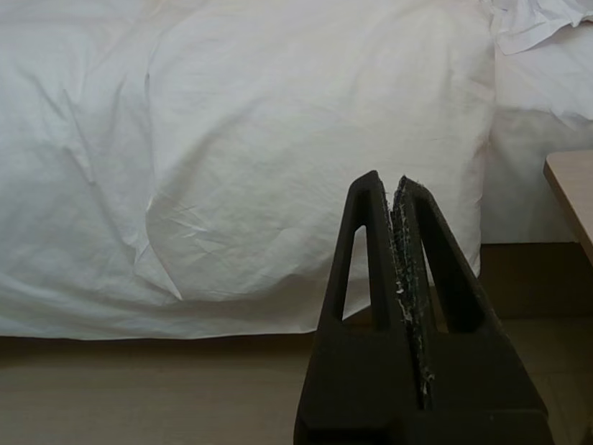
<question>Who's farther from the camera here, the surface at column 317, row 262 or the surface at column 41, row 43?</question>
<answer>The surface at column 41, row 43</answer>
